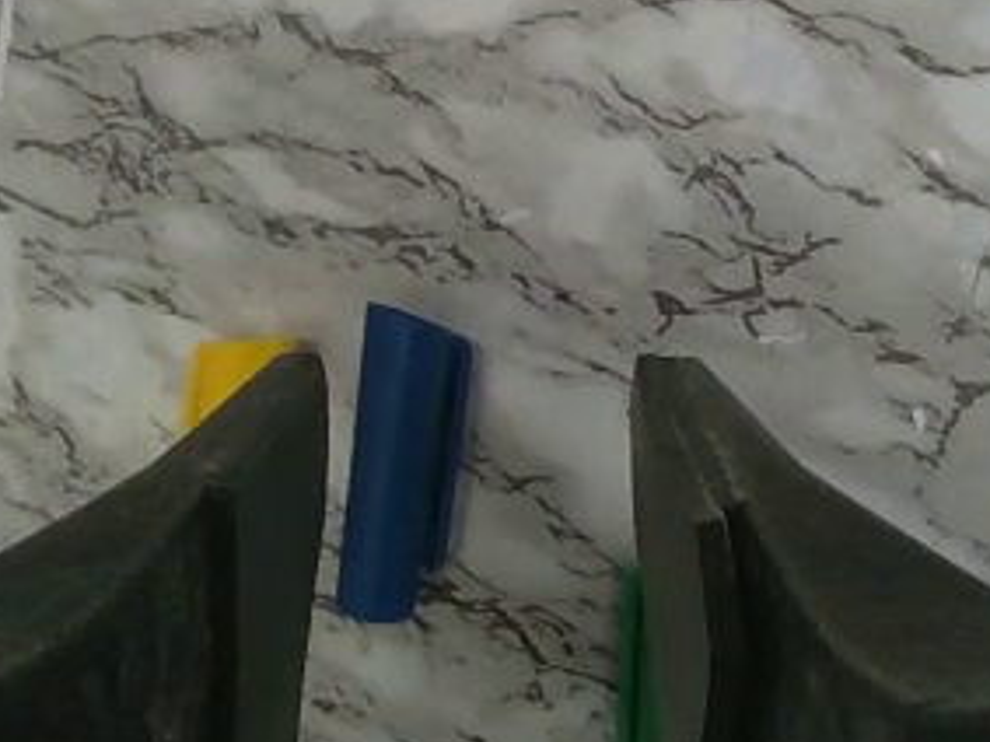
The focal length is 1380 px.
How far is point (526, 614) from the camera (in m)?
0.190
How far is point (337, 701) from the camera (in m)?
0.192
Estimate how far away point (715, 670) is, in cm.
8.4
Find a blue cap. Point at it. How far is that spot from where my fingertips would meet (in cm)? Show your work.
Where the fingertips would meet: at (478, 379), depth ≈ 14.9 cm
Blue cap: at (414, 379), depth ≈ 18.0 cm
Forward = object depth - fingertip depth = 18.0 - 14.9 = 3.1 cm
Right of the fingertips ≈ -1.0 cm
Down from the fingertips ≈ 0.4 cm
Straight-line distance = sqrt(forward^2 + right^2 + down^2) = sqrt(3.1^2 + (-1.0)^2 + 0.4^2) = 3.3 cm
